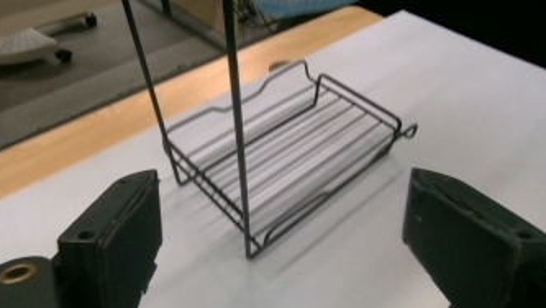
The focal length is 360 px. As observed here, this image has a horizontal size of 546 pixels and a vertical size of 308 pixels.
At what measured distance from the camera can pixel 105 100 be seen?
1397 mm

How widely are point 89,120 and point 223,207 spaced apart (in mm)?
235

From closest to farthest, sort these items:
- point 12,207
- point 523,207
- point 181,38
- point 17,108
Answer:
point 12,207 < point 523,207 < point 17,108 < point 181,38

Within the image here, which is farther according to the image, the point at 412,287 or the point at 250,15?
the point at 250,15

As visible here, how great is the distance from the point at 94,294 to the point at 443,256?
2.97 inches

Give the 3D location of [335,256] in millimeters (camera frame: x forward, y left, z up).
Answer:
(300, -52, -86)

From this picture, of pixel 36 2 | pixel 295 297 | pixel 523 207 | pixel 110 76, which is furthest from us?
pixel 110 76

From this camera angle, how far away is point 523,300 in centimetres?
6.8

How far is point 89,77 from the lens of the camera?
1495 millimetres

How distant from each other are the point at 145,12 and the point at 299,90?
1786 millimetres

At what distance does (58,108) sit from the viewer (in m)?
1.349

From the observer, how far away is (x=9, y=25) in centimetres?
110.5

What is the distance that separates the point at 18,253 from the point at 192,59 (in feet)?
4.745

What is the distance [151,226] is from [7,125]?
1543 mm

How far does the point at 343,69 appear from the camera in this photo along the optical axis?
50.0cm

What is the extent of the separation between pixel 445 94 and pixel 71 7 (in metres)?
1.256

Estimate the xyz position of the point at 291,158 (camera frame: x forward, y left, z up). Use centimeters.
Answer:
(37.8, -1.8, -0.5)

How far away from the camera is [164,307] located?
261mm

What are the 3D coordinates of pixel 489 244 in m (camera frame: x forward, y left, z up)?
(0.071, -0.041, -0.018)

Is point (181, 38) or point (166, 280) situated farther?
point (181, 38)

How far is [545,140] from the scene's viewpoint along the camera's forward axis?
0.414 meters

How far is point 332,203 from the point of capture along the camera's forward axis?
338 mm
